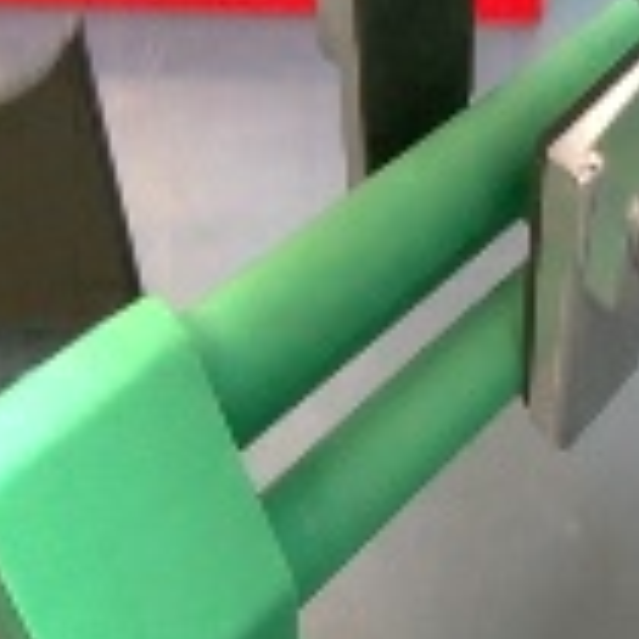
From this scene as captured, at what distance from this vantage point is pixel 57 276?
0.880 ft

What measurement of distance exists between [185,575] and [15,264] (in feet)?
0.599

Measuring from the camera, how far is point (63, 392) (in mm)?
99

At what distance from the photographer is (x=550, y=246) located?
0.374ft

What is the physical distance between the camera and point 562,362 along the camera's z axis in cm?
12.2

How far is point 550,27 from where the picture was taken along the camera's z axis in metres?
0.354

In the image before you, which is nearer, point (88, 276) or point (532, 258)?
point (532, 258)

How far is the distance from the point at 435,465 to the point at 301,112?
21.9 cm

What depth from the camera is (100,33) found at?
1.212ft

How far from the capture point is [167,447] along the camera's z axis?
0.101 m

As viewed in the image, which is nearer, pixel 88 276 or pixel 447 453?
pixel 447 453

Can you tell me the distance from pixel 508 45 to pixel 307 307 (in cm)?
25.4

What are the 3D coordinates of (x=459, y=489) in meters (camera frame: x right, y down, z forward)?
(0.037, 0.033, 0.243)

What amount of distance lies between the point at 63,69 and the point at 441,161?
5.23 inches

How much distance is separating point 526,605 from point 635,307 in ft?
0.359

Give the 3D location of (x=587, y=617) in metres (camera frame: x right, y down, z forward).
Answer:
(0.064, 0.054, 0.219)

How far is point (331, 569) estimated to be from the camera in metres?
0.120

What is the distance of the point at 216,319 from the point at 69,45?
135 mm

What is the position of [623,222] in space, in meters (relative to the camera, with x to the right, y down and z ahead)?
(0.036, -0.009, 0.110)

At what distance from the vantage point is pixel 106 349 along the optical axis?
0.101 metres
